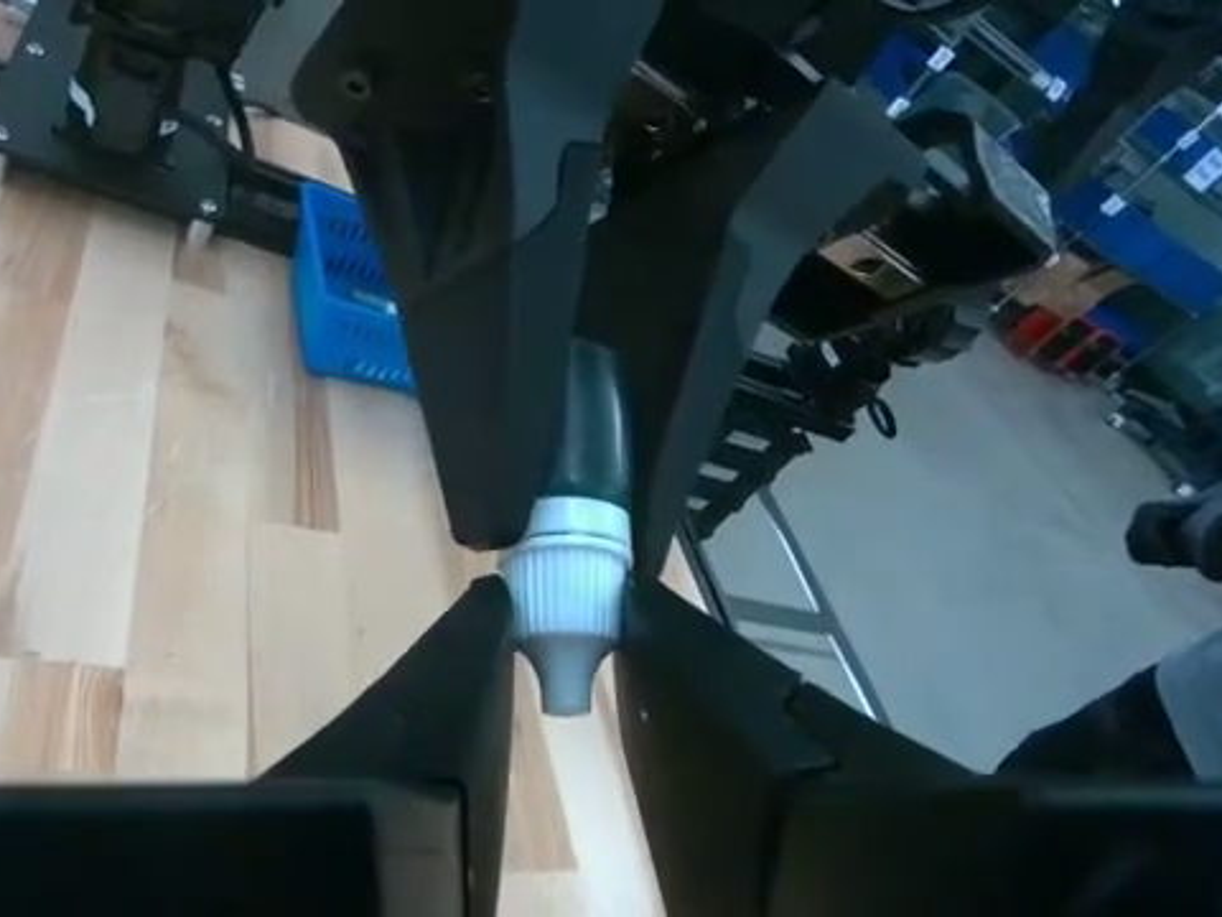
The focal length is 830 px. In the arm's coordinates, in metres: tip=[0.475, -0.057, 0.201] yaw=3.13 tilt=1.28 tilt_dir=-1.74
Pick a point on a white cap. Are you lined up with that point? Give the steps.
White cap: pixel (566, 569)
Going straight down, the gripper lands at: (570, 610)
Gap right in the image: about -0.006 m
Gap up in the image: about -0.002 m
Image right, in the arm's axes = (cos(yaw), sin(yaw)) = (cos(3.13), sin(3.13)) = (-1.000, 0.012)
Image up, in the arm's axes = (-sin(yaw), cos(yaw)) = (-0.012, -1.000)
Move = gap right * image right + gap up * image up = -0.006 * (-1.000, 0.012) + (-0.002) * (-0.012, -1.000) = (0.006, 0.002) m
Goal = tip + move = (0.475, -0.057) + (0.006, 0.002) = (0.481, -0.055) m
Distance to move = sqrt(0.006^2 + 0.002^2) = 0.006 m
Lined up (within 0.02 m)? 0.006 < 0.02, so yes
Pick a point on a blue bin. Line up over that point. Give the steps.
Blue bin: pixel (350, 332)
Going straight down, the gripper lands at: (570, 610)
Gap right in the image: about -0.017 m
Gap up in the image: about 0.311 m
Image right, in the arm's axes = (cos(yaw), sin(yaw)) = (cos(3.13), sin(3.13)) = (-1.000, 0.012)
Image up, in the arm's axes = (-sin(yaw), cos(yaw)) = (-0.012, -1.000)
Move = gap right * image right + gap up * image up = -0.017 * (-1.000, 0.012) + 0.311 * (-0.012, -1.000) = (0.013, -0.311) m
Goal = tip + move = (0.475, -0.057) + (0.013, -0.311) = (0.488, -0.368) m
Distance to move = sqrt(0.013^2 + (-0.311)^2) = 0.311 m
Already lined up (within 0.02 m)? 0.311 >= 0.02, so no
